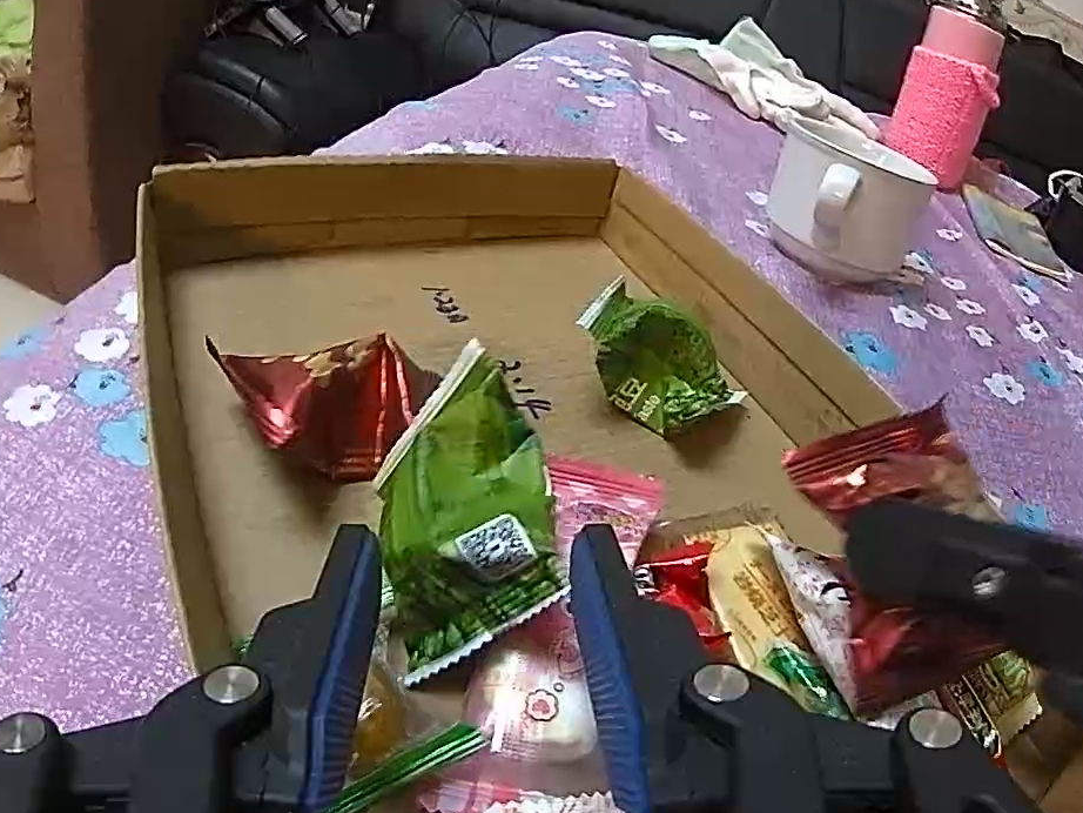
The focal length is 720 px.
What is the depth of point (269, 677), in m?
0.081
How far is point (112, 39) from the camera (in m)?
1.038
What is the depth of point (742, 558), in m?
0.176
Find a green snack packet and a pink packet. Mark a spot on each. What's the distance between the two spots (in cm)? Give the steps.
Green snack packet: at (659, 368), depth ~ 22.4 cm
Pink packet: at (529, 697), depth ~ 13.4 cm
Gap across the image ~ 8.0 cm
Depth gap = 22.4 - 13.4 = 9.0 cm
Total distance = sqrt(gap across the image**2 + depth gap**2) = sqrt(8.0**2 + 9.0**2) = 12.0 cm
